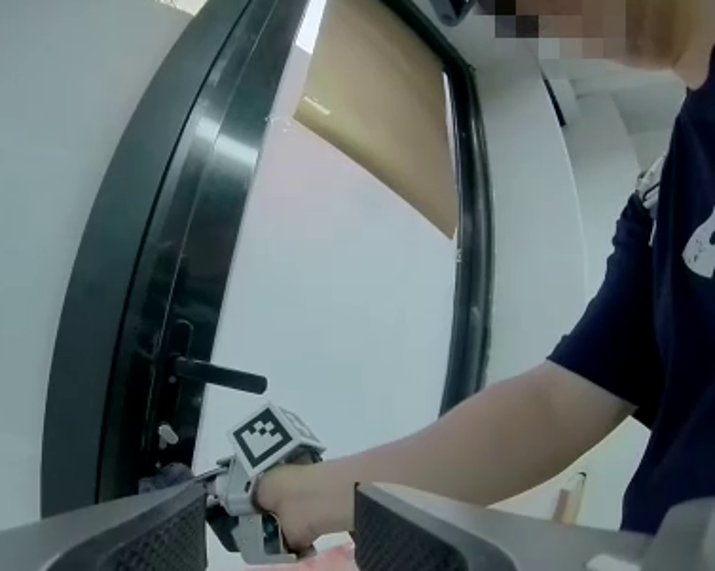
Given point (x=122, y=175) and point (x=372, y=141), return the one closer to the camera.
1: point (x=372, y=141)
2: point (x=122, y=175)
2
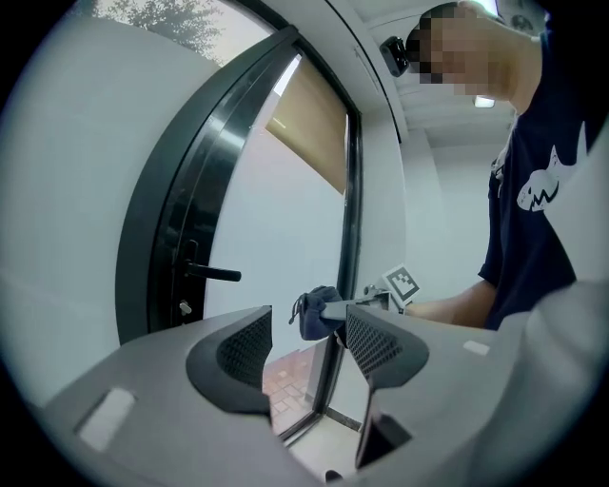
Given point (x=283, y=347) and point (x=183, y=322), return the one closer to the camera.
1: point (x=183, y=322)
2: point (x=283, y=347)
1
